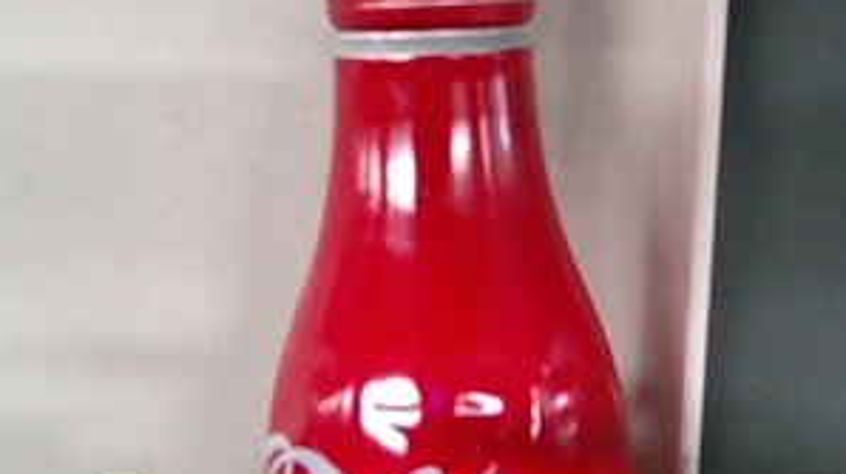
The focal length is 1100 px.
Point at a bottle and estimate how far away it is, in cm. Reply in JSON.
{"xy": [449, 427], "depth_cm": 14.4}
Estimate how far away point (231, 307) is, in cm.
18.8
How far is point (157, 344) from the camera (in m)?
0.188
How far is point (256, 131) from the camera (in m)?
0.185
